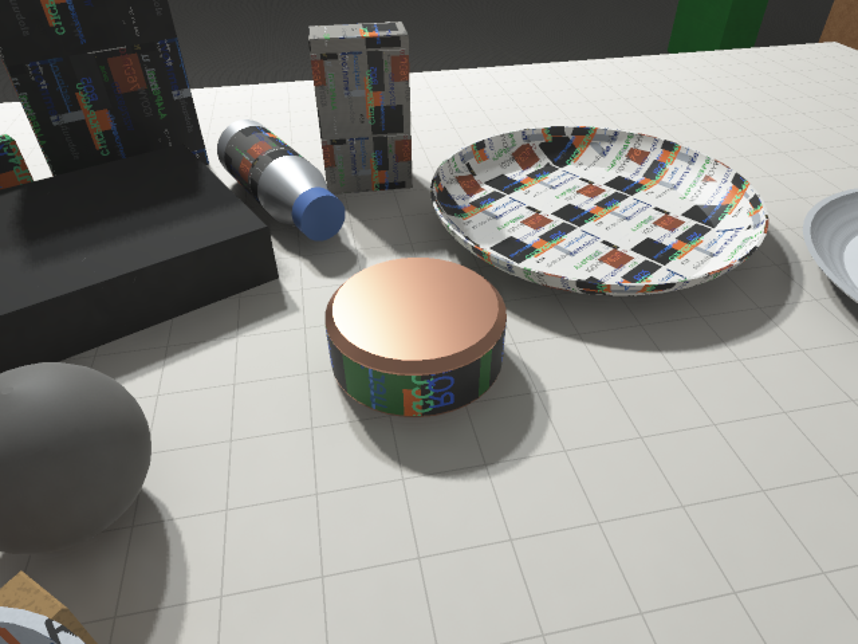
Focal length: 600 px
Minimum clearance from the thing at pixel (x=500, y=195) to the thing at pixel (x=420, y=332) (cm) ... 2.4
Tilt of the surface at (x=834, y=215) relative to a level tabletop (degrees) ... 33
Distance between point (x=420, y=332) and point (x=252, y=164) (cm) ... 20.1
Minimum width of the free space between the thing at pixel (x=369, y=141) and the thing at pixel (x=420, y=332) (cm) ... 13.8
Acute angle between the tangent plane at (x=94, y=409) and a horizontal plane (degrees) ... 49
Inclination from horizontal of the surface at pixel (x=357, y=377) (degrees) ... 90
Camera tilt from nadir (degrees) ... 50
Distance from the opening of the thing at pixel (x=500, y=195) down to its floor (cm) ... 2.2
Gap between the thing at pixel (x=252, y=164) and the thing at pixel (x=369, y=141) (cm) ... 1.1
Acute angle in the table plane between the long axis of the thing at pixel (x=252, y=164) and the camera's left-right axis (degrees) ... 55
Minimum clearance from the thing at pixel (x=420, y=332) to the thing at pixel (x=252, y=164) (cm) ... 7.4
